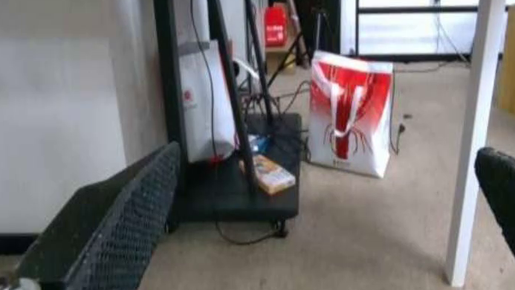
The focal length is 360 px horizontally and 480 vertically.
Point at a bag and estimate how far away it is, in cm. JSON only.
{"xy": [350, 102], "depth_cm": 123.0}
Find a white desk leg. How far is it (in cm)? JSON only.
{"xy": [484, 85], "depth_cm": 68.7}
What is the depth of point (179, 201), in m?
1.007
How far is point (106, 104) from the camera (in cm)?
84.5
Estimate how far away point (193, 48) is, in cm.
106.9
